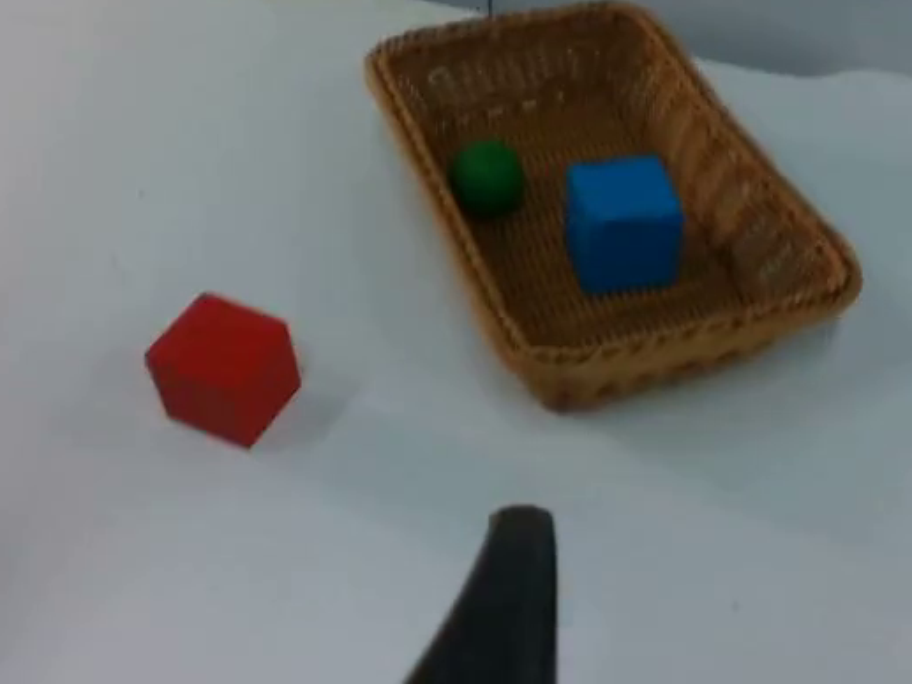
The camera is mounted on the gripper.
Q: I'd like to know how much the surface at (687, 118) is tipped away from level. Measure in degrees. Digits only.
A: 72
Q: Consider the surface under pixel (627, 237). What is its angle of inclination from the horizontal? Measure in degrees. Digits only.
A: 89
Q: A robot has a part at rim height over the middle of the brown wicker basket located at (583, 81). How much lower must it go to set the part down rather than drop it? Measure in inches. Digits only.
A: 2.2
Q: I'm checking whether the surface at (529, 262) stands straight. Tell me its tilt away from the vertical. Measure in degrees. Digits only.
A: 90
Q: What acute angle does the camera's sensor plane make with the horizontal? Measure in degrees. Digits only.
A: 42
